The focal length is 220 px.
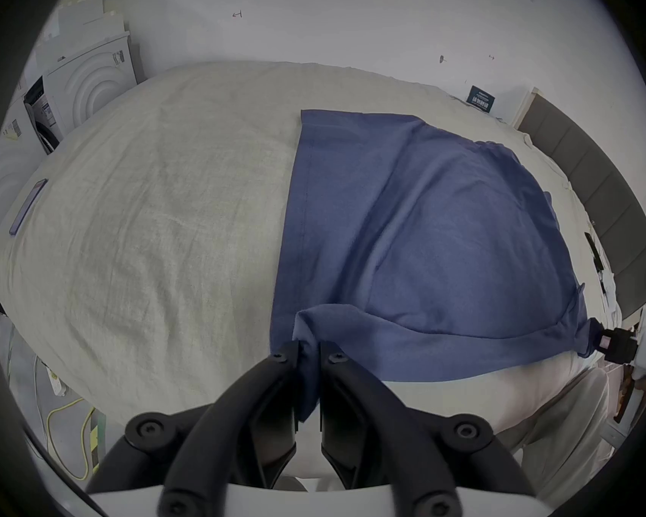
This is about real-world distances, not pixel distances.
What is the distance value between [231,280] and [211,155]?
192 mm

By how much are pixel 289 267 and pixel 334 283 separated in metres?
0.040

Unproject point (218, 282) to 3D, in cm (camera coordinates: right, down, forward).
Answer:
(-8.7, 2.1, 16.5)

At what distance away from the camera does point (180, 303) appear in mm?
150

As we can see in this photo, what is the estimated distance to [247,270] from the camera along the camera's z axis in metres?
0.175

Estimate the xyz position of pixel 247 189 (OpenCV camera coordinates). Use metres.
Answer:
(-0.083, -0.077, 0.221)

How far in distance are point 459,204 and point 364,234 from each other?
169 mm

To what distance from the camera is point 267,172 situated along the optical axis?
237 mm

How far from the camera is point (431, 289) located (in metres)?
0.191

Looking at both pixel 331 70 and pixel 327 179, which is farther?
pixel 331 70

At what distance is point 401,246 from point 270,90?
45.5 cm

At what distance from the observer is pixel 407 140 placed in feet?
0.979

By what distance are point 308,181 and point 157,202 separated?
181 millimetres

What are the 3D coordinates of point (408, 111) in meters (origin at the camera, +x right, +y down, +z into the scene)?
(0.214, -0.354, 0.418)

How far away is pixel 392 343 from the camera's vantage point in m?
0.154

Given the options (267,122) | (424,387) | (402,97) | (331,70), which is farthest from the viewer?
(331,70)

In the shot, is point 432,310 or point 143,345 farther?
point 432,310

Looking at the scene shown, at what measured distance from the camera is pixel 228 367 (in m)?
0.135

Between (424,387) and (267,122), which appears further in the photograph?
(267,122)

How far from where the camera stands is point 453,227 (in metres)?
0.236

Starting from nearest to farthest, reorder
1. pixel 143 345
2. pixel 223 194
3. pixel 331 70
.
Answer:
pixel 143 345 < pixel 223 194 < pixel 331 70

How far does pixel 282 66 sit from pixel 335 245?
0.804m

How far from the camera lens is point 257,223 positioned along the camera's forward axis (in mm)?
200
